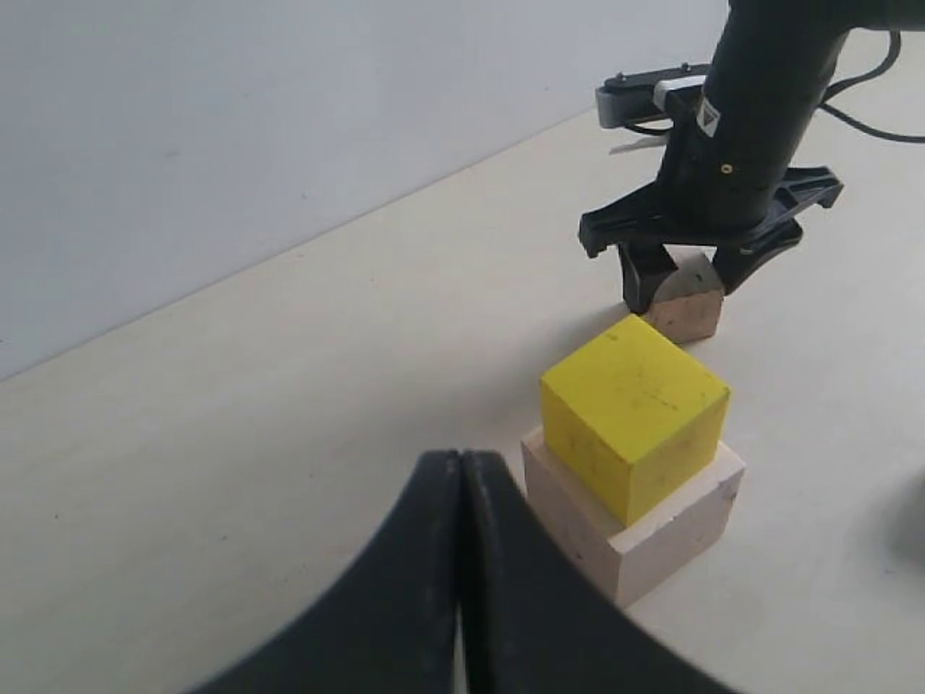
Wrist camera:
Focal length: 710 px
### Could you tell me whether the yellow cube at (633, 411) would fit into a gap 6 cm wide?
no

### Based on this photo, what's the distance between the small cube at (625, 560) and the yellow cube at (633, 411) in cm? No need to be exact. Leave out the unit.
8

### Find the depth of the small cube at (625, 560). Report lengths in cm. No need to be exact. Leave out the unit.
33

